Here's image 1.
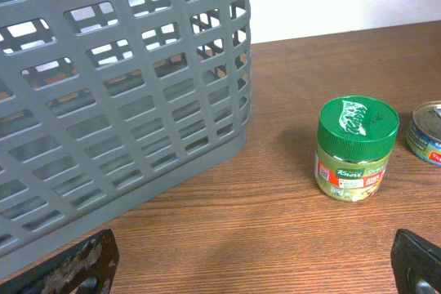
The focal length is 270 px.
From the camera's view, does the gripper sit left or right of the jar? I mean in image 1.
left

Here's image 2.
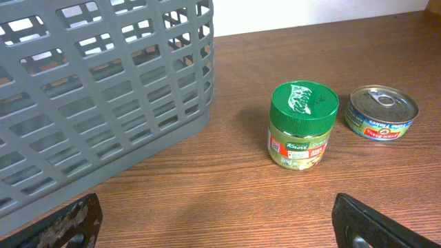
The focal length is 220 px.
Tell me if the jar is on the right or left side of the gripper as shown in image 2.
right

